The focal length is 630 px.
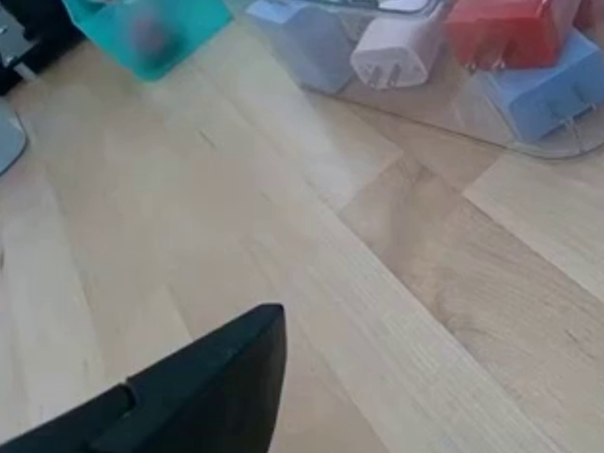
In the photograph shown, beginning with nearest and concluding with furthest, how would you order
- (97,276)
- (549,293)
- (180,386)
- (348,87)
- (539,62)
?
1. (180,386)
2. (549,293)
3. (539,62)
4. (348,87)
5. (97,276)

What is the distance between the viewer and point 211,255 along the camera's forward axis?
0.353 metres

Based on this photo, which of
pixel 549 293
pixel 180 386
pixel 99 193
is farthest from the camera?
pixel 99 193

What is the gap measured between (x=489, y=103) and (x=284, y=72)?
18.9 cm

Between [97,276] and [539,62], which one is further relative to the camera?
[97,276]

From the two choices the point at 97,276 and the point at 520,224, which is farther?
the point at 97,276

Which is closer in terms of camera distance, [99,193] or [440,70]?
[440,70]

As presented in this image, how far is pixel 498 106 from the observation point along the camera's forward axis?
0.883ft

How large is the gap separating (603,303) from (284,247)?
0.532 feet

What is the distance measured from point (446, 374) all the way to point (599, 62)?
14.8cm

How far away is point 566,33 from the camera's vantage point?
251 mm

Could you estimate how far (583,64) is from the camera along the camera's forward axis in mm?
251

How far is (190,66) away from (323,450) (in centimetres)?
35.5

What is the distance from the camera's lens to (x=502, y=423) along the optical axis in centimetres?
20.9

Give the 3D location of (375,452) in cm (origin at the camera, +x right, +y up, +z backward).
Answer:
(2.7, -8.3, -23.0)

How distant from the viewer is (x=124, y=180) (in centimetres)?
45.5

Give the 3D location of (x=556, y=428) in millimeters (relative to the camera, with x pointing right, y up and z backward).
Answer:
(85, -68, -198)

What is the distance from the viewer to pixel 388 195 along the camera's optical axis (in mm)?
306

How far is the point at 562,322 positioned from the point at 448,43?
0.485 feet

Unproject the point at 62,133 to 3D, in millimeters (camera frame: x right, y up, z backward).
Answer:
(-195, 77, -559)

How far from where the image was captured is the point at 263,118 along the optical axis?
0.409m

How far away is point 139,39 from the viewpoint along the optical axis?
0.504m

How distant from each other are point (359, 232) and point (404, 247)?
0.094 ft
